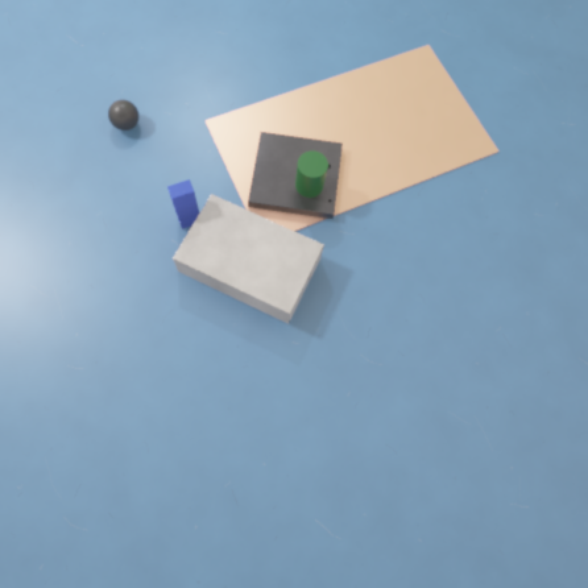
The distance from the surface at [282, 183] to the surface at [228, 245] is 13.0 centimeters.
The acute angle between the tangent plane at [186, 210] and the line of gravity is 0 deg.
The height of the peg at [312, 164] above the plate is 5.4 centimeters.
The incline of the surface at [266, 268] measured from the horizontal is 0 deg.
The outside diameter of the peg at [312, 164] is 3.9 centimeters.
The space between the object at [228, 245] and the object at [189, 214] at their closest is 0.6 centimeters.
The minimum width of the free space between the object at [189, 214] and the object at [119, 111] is 15.0 centimeters.
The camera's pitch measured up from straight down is 18 deg.
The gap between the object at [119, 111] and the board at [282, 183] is 17.5 centimeters.
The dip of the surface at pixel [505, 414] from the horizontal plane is 0 deg.
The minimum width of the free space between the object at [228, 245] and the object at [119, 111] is 17.0 centimeters.
